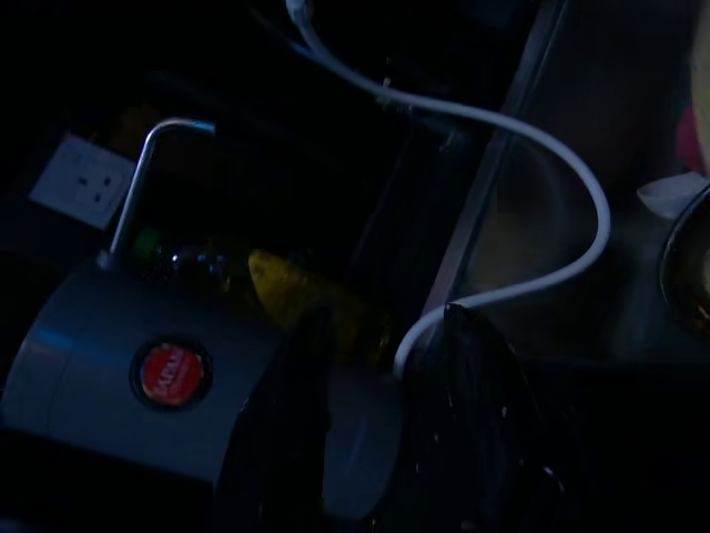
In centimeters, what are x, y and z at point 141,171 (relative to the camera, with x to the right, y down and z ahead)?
(-13.7, -6.2, 27.9)

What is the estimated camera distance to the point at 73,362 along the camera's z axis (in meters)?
0.257

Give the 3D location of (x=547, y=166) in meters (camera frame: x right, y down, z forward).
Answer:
(0.201, -0.110, 0.466)

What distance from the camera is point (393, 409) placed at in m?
0.319

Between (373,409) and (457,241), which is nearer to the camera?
(373,409)

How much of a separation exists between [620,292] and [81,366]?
17.61 inches

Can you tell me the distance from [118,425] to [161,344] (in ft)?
0.181

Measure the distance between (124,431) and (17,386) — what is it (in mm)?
64

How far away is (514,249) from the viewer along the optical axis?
0.434m

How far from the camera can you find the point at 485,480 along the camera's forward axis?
0.242ft

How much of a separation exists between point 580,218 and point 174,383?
16.25 inches

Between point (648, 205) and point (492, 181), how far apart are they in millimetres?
161

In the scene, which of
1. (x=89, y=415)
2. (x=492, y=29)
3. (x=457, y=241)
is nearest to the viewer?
(x=89, y=415)

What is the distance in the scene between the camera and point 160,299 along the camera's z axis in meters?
0.287

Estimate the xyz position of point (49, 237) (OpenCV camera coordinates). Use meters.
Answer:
(-0.317, -0.034, 0.449)

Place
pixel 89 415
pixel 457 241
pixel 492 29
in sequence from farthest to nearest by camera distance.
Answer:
pixel 492 29 > pixel 457 241 > pixel 89 415

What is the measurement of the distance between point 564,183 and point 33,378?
48.3 centimetres

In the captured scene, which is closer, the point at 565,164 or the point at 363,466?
the point at 363,466

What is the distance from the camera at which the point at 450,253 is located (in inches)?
17.45

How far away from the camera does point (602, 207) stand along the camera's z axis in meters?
0.429

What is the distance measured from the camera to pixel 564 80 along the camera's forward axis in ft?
1.603

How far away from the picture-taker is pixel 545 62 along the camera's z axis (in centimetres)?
48.8
